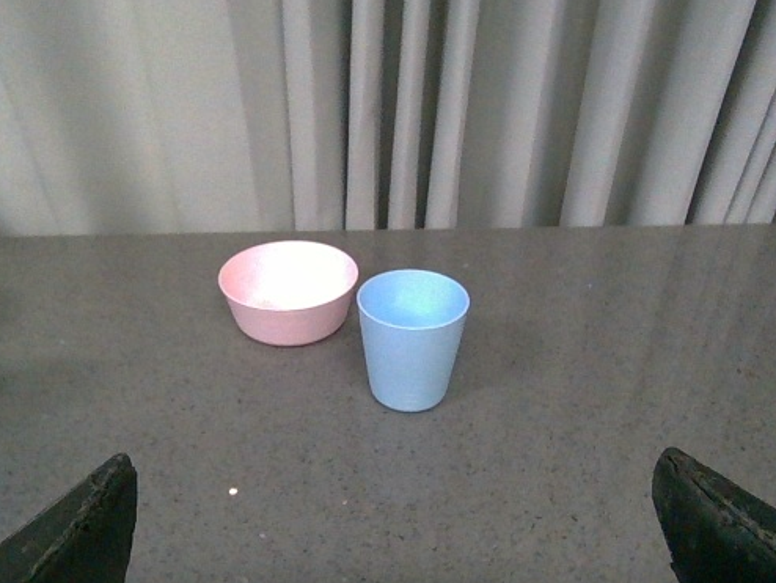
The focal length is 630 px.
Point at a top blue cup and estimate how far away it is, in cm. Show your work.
Position in the image: (412, 311)
Opposite edges: (413, 269), (413, 410)
Apparent span = 410 - 269 = 141 px
Actual span: about 10.3 cm
Depth = focal length * actual span / apparent span = 630 * 10.3 / 141 = 46.0 cm
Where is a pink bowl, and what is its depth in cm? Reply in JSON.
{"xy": [286, 289], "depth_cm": 59.4}
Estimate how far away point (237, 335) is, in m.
0.54
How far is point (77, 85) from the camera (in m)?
0.65
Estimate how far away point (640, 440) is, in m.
0.43
